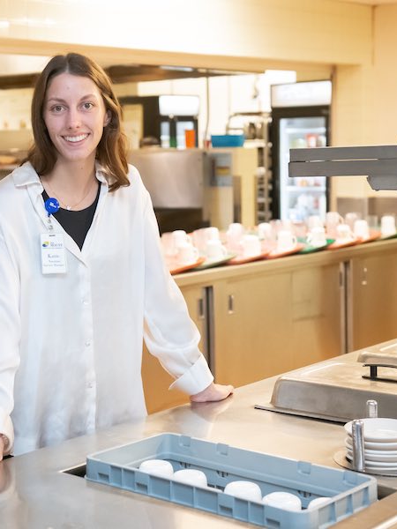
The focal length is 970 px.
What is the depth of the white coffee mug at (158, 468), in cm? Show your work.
Edges: (139, 464), (174, 472)
Actual size ≈ 7.1 cm
Size in pixels = √((174 − 139)² + (472 − 464)²) = 36 px
Distance = focal length × actual size / size in pixels = 970 × 7.1 / 36 = 191.3 cm
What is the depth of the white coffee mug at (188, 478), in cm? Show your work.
Edges: (173, 473), (207, 480)
Actual size ≈ 6.8 cm
Size in pixels = √((207 − 173)² + (480 − 473)²) = 35 px
Distance = focal length × actual size / size in pixels = 970 × 6.8 / 35 = 188.5 cm
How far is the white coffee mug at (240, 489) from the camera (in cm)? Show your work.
Edges: (224, 486), (262, 495)
Actual size ≈ 7.3 cm
Size in pixels = √((262 − 224)² + (495 − 486)²) = 39 px
Distance = focal length × actual size / size in pixels = 970 × 7.3 / 39 = 181.6 cm
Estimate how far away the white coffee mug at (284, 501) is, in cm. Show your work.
Edges: (262, 498), (301, 506)
Actual size ≈ 7.3 cm
Size in pixels = √((301 − 262)² + (506 − 498)²) = 40 px
Distance = focal length × actual size / size in pixels = 970 × 7.3 / 40 = 177.0 cm
